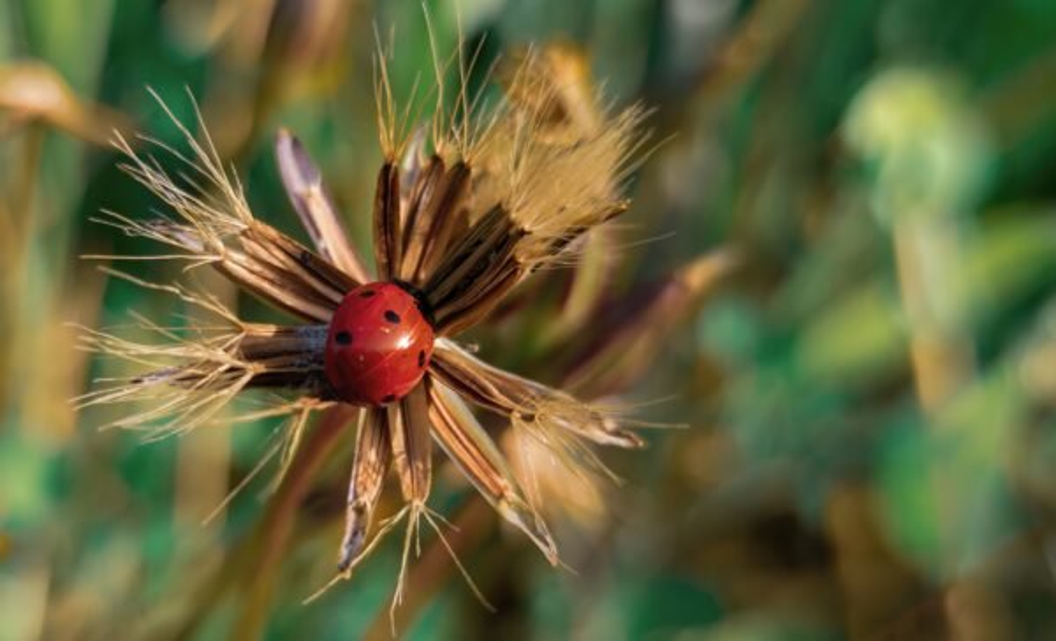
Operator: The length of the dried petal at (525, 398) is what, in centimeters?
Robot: 1.2cm
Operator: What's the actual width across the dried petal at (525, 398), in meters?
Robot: 0.002m
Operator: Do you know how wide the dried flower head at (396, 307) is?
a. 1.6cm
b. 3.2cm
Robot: b.
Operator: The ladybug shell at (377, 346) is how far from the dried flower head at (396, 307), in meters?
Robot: 0.003m
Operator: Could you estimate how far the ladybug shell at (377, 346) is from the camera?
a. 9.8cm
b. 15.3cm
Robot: a.
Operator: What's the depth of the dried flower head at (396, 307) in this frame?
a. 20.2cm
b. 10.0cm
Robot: b.
